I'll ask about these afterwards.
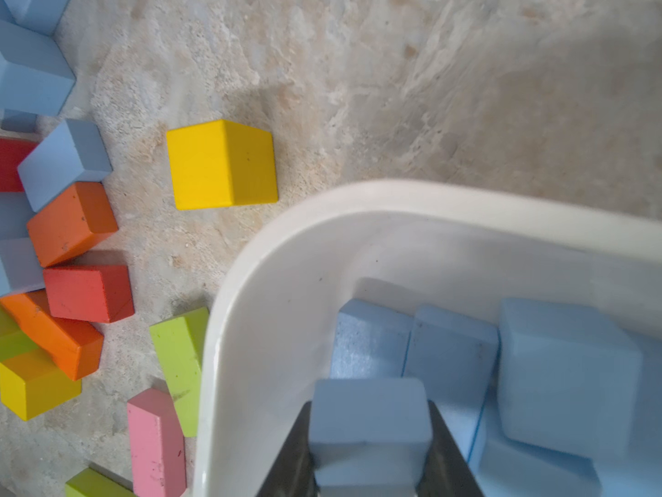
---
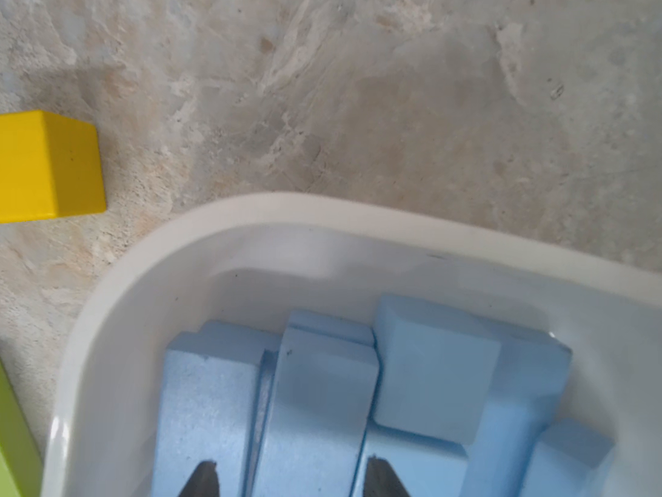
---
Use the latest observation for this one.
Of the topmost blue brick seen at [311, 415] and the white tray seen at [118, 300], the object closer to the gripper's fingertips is the topmost blue brick.
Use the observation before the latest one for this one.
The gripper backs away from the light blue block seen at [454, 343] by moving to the left.
